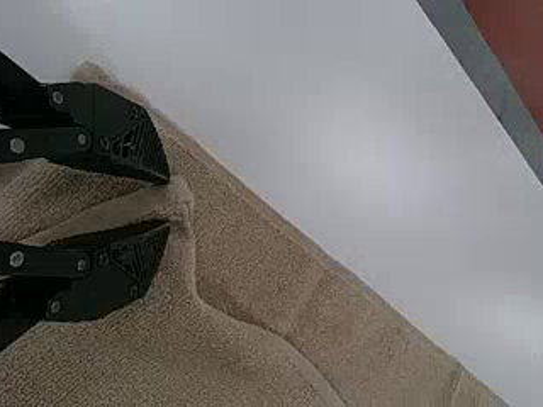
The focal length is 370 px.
How long would a straight line from point (17, 350) to point (170, 34) be?
A: 85 millimeters
B: 184 millimeters
C: 125 millimeters
D: 58 millimeters
Answer: B
Given point (309, 326) and point (487, 265), return the one closer to the camera.
A: point (309, 326)
B: point (487, 265)
Answer: A
Determine whether point (302, 114) is positioned at a distance of less than 100 millimeters from the camera.
A: Yes
B: No
Answer: B
